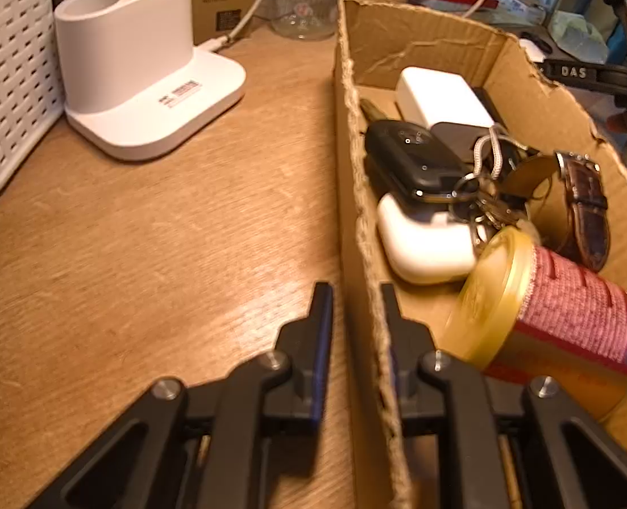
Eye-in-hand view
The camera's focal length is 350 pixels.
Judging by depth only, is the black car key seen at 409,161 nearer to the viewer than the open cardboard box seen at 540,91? yes
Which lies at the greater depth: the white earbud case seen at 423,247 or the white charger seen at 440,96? Of the pair the white earbud case seen at 423,247 and the white charger seen at 440,96, the one farther out is the white charger.
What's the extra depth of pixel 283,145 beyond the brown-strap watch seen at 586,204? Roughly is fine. With the brown-strap watch seen at 586,204 set to zero depth, pixel 283,145 sits at 8 cm.
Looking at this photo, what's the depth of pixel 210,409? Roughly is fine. Measured from the camera, pixel 210,409 is 7 cm away.
